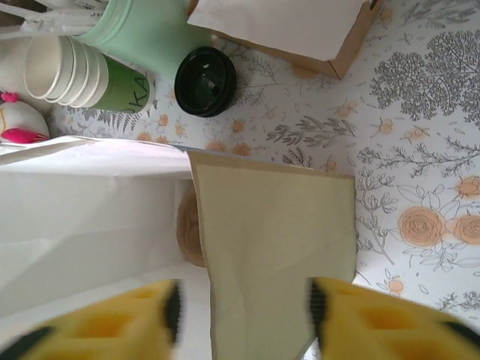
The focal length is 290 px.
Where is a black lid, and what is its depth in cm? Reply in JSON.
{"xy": [205, 79], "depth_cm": 39.9}
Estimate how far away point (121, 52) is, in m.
0.350
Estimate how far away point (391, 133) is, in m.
0.301
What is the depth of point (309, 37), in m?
0.288
